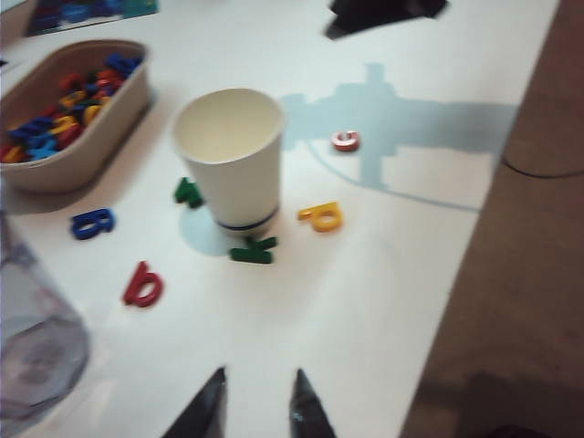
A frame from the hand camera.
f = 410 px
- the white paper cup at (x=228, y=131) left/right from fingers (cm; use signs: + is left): +4.4
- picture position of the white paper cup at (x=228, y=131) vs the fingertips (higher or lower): higher
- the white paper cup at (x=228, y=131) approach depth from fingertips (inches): 8.9
